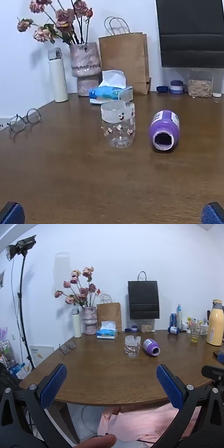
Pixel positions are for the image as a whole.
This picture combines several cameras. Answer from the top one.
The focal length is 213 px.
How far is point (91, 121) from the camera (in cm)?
63.8
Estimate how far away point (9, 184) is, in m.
0.369
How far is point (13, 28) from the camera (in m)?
1.011
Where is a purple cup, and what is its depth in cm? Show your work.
Pixel: (164, 131)
Edges: (148, 131), (179, 131)
Size in the image = 179 − 148 = 31 px
Real size ≈ 6.3 cm
Depth = focal length × real size / size in the image = 213 × 6.3 / 31 = 43.3 cm
